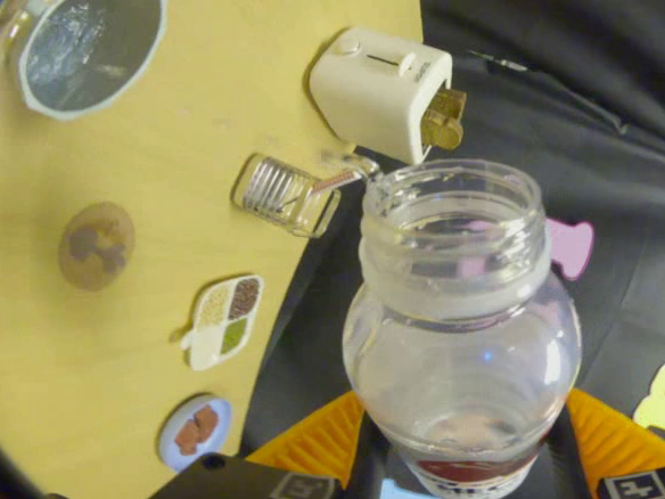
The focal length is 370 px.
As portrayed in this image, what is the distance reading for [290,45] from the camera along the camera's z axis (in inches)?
15.40

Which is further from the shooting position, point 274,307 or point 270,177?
point 274,307

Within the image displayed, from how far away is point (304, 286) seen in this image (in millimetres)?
883

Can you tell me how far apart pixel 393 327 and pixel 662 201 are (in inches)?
43.59

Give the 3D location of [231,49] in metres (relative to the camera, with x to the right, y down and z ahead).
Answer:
(-0.123, -0.217, 0.316)

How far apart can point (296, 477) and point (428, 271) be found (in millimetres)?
69

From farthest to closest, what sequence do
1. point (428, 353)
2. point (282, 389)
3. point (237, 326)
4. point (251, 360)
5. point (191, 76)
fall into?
point (282, 389) → point (251, 360) → point (237, 326) → point (191, 76) → point (428, 353)

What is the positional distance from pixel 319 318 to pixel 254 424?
364mm

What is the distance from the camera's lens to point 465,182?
8.2cm

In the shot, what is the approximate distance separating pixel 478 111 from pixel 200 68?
0.820 meters

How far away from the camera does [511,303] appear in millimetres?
70

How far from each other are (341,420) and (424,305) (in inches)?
2.68

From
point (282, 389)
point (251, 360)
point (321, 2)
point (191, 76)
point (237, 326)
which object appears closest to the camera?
point (191, 76)

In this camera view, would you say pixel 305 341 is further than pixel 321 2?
Yes

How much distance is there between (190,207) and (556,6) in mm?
880

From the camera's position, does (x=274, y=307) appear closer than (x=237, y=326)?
No

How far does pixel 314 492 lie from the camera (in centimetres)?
7.3

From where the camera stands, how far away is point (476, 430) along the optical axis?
80 millimetres

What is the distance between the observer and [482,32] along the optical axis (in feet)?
2.615

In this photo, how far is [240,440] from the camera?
820 millimetres

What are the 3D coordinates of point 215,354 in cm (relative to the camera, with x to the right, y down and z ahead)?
(-19.6, 18.0, 54.9)

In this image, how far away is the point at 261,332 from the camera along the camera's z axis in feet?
2.349

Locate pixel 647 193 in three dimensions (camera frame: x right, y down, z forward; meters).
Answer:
(0.844, -0.186, 0.745)
